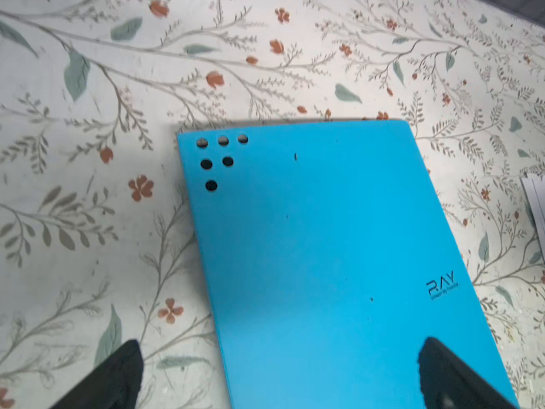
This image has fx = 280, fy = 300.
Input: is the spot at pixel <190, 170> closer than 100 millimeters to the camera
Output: No.
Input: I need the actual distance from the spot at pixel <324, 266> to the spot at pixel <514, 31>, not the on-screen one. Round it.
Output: Approximately 50 centimeters.
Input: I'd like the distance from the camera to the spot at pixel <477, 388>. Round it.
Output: Approximately 7 centimeters.
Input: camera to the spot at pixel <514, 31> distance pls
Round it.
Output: Approximately 42 centimeters.
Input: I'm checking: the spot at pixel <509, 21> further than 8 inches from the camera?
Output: Yes.
